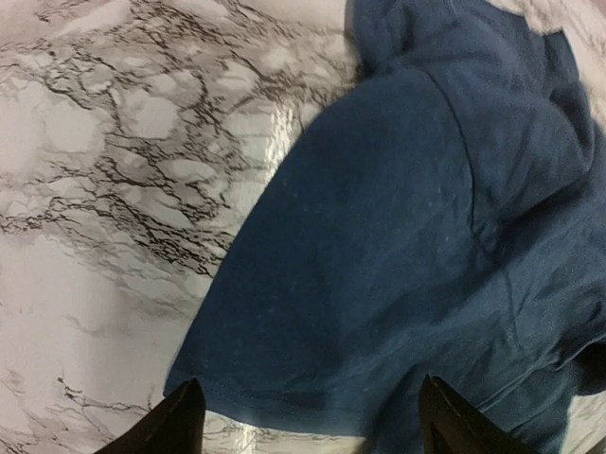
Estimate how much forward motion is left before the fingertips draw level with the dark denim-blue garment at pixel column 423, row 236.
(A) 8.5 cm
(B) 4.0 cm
A
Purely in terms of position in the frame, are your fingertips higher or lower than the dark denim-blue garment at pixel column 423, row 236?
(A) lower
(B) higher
A
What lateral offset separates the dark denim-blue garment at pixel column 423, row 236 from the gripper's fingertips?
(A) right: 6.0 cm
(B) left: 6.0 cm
A
